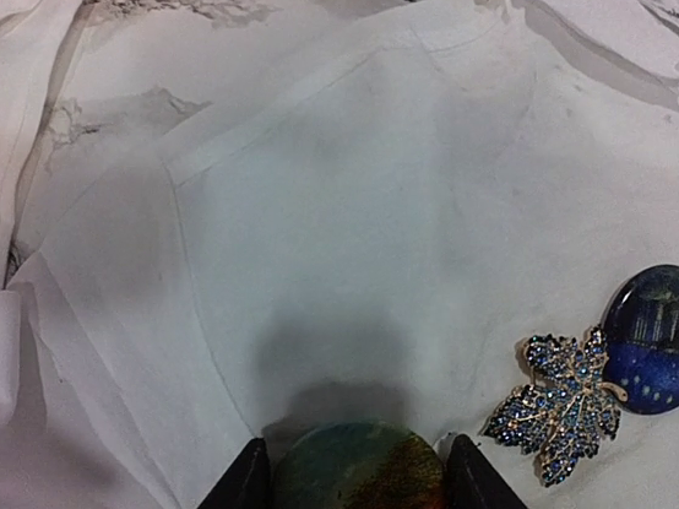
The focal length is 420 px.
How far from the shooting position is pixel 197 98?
0.117 metres

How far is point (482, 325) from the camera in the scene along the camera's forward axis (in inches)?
3.89

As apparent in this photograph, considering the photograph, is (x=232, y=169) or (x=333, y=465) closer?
(x=333, y=465)

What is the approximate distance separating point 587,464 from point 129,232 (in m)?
0.143

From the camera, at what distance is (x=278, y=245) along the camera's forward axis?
0.105 meters

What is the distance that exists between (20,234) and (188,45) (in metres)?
0.085

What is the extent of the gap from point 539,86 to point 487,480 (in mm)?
110

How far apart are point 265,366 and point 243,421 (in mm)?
16

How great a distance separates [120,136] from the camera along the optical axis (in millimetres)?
116

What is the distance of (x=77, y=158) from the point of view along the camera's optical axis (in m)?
0.116

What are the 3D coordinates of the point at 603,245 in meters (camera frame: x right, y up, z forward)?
(0.074, 0.002, 0.102)

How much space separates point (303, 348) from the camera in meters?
0.100

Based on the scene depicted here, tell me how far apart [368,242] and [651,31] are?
14.5 centimetres

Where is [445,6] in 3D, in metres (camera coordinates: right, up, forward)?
(0.035, 0.083, 0.120)

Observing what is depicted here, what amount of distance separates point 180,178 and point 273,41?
0.053m

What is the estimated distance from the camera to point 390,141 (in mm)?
110

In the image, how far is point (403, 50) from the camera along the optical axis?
0.381 feet

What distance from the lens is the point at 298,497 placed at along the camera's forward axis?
8.4cm

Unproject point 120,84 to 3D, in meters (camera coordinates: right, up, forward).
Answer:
(-0.075, 0.057, 0.120)

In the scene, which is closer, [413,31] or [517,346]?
[517,346]
